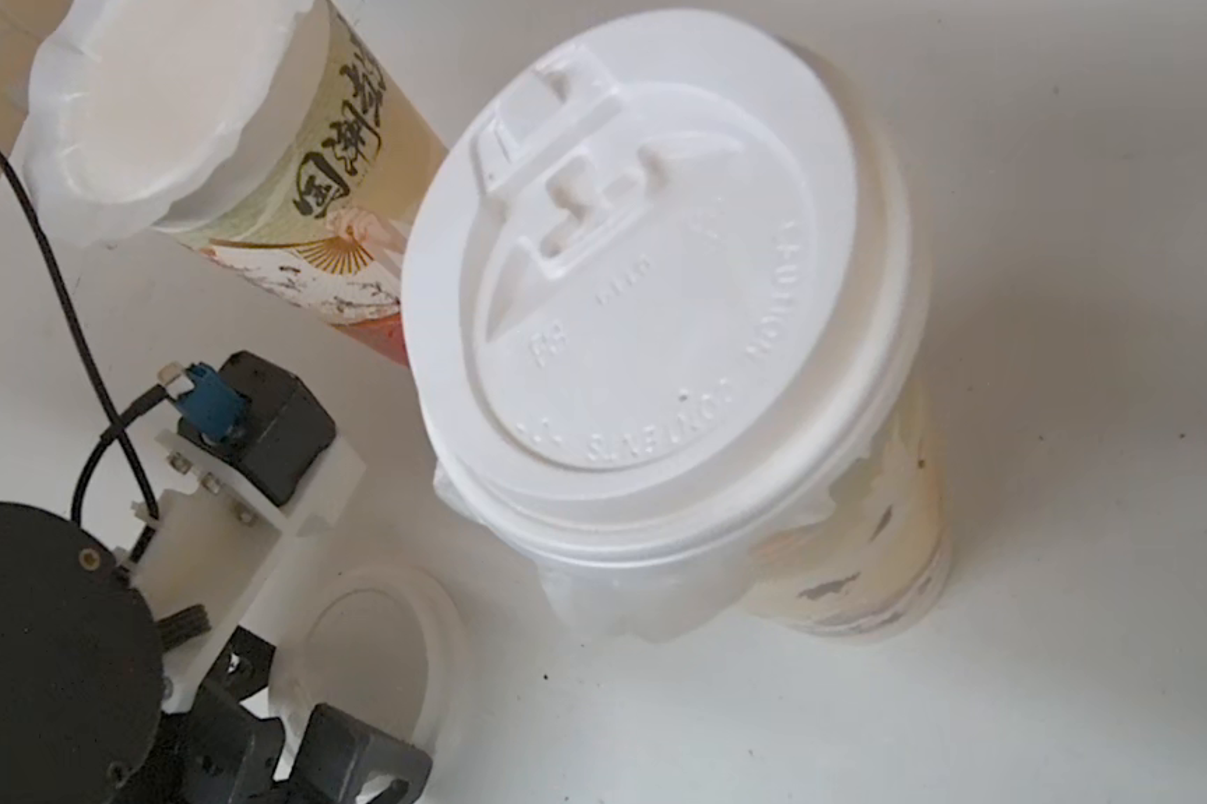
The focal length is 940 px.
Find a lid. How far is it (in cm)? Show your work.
Location: (637, 217)
Opposite edges: (627, 560), (635, 17)
Size in pixels = √((635 - 627)² + (560 - 17)²) = 543 px
Actual size ≈ 8.3 cm
Distance = focal length × actual size / size in pixels = 940 × 8.3 / 543 = 14.4 cm
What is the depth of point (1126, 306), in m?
0.28
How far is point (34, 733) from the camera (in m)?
0.18
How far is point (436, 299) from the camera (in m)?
0.17
